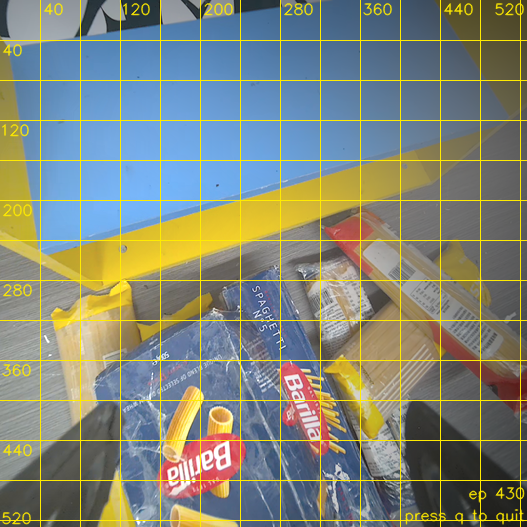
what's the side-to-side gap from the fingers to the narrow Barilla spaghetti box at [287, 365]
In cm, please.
3.3 centimetres right.

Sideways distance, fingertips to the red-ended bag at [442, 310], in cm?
21.0 centimetres right.

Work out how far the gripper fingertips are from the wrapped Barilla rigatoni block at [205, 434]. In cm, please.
17.8 centimetres.

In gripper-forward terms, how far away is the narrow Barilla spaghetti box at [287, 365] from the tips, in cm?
16.0 centimetres.

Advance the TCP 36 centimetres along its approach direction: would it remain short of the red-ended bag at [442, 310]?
No.

